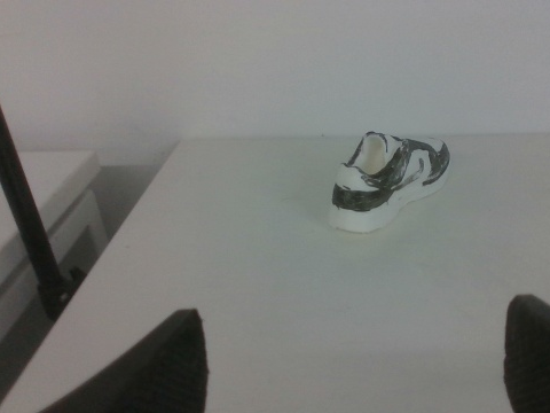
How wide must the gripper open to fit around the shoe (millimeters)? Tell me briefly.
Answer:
Just about 78mm.
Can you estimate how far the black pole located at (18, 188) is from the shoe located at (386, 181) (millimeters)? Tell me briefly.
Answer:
294mm or so.
